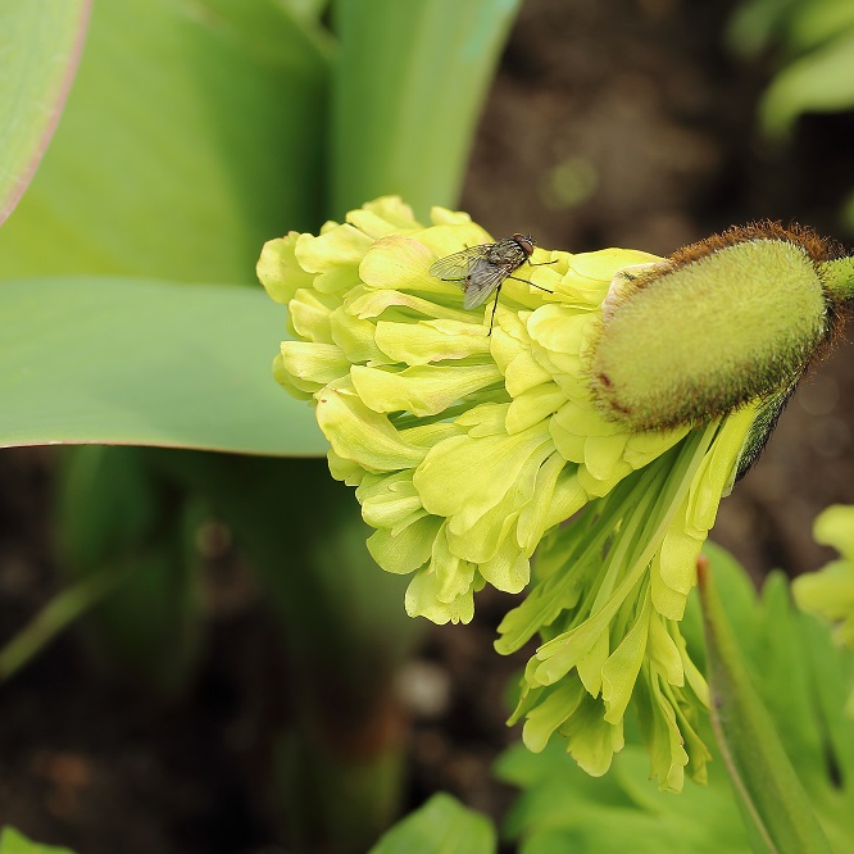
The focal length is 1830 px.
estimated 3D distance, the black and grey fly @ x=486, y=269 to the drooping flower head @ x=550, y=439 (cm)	1.3
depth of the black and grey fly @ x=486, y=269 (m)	0.132
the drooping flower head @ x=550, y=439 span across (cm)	4.5
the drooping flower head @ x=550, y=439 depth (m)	0.129
